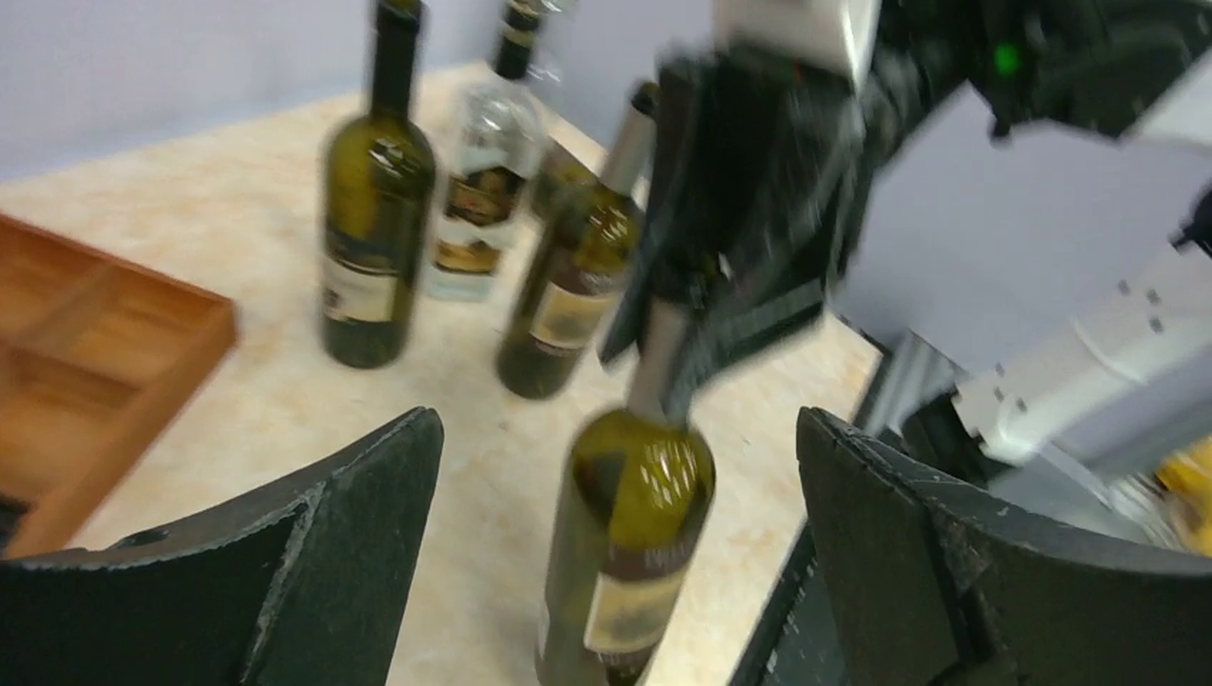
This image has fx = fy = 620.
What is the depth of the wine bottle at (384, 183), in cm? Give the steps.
Actual span ~ 6.8 cm
Opposite edges: (323, 183), (433, 184)
Apparent span = sqrt((433 - 323)**2 + (184 - 183)**2) = 110 px
Depth = focal length * actual span / apparent span = 620 * 6.8 / 110 = 38.3 cm
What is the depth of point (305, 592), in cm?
8.4
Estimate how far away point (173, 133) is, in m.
0.608
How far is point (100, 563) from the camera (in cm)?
5.7
